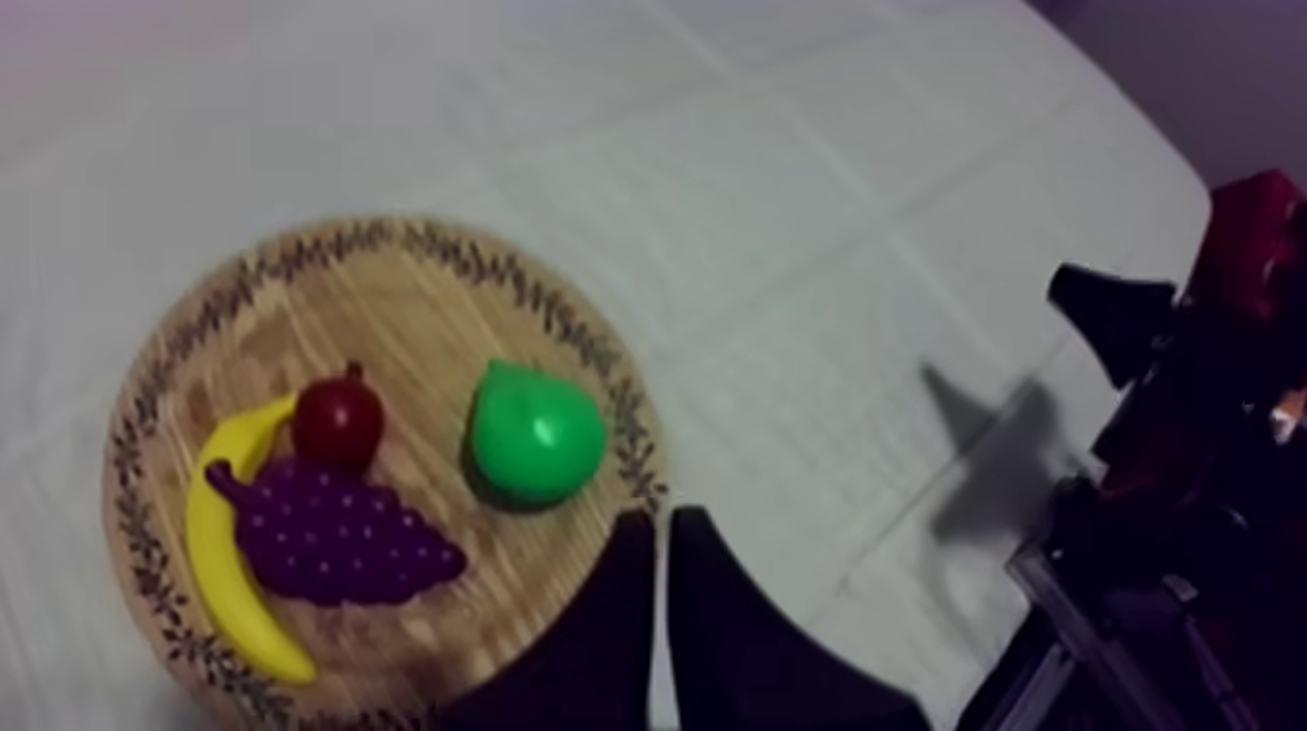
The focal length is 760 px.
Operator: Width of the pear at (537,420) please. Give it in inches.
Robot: 2.7 inches, roughly.
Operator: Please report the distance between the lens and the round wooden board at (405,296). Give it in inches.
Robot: About 17.4 inches from the camera.
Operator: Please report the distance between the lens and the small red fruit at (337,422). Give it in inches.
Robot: 14.0 inches.
